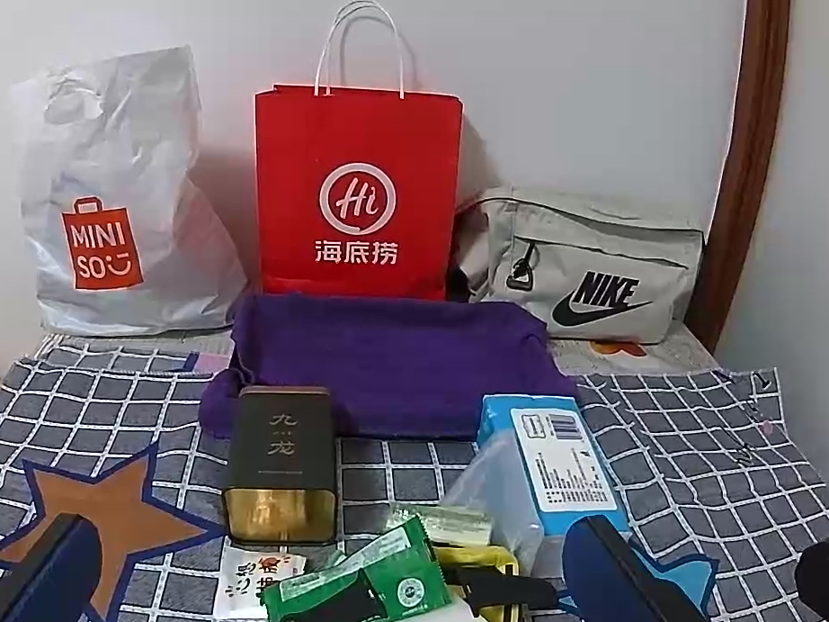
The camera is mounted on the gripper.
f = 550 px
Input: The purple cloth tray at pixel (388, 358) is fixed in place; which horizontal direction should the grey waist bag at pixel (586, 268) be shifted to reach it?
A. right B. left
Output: B. left
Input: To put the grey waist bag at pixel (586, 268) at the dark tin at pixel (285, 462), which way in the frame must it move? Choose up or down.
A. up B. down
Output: B. down
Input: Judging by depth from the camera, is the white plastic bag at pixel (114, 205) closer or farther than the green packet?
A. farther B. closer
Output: A. farther
